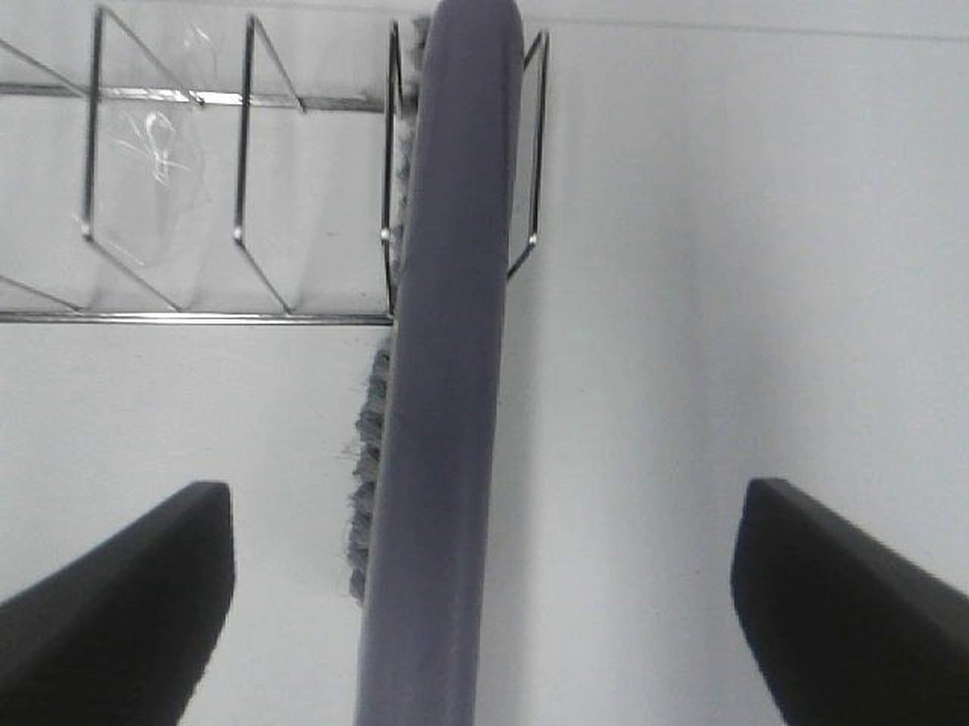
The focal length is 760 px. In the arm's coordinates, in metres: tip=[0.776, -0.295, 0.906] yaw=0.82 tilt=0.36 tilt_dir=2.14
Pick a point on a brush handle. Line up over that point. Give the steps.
Brush handle: pixel (421, 605)
Where the gripper would land: (451, 454)
Gap right in the image: about -0.008 m
Gap up in the image: about -0.036 m
Image right, in the arm's axes = (cos(yaw), sin(yaw)) = (cos(0.82), sin(0.82)) = (0.682, 0.731)
Image up, in the arm's axes = (-sin(yaw), cos(yaw)) = (-0.731, 0.682)
Move = gap right * image right + gap up * image up = -0.008 * (0.682, 0.731) + (-0.036) * (-0.731, 0.682) = (0.021, -0.030) m
Goal = tip + move = (0.776, -0.295) + (0.021, -0.030) = (0.797, -0.325) m
Length of the move = sqrt(0.021^2 + (-0.030)^2) = 0.037 m
Lined up to begin with (within 0.02 m)? 0.037 >= 0.02, so no
